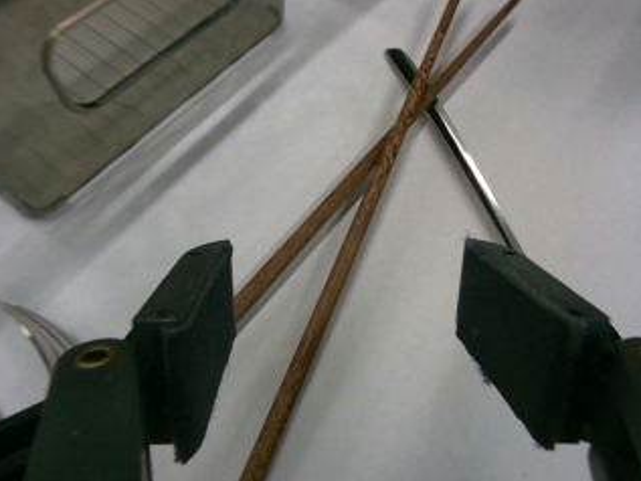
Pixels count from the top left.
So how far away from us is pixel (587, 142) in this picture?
20.3 cm
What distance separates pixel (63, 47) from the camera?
12.5 cm
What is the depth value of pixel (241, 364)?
14.8 cm
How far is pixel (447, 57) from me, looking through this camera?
21.9 cm
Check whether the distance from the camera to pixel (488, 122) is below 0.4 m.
Yep
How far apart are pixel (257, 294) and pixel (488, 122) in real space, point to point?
13.3 cm
